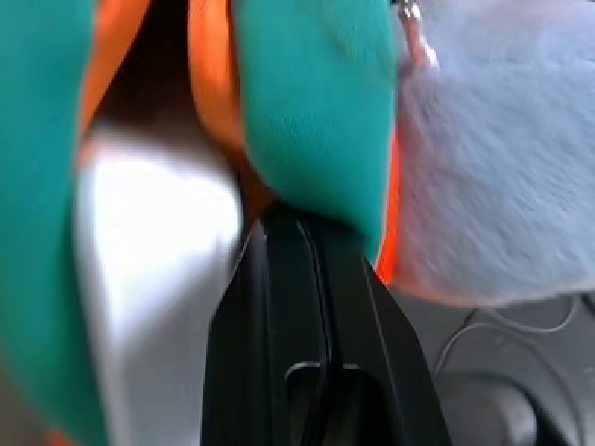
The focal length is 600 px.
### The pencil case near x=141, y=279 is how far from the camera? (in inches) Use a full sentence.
The camera sees the pencil case near x=141, y=279 at a depth of 4.2 in.

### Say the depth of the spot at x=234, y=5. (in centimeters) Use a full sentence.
Seen from the camera, the spot at x=234, y=5 lies at a depth of 10.2 cm.

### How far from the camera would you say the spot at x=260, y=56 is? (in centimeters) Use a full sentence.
Seen from the camera, the spot at x=260, y=56 lies at a depth of 10.1 cm.

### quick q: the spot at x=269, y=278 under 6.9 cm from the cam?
No

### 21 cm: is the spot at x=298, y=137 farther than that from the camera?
No

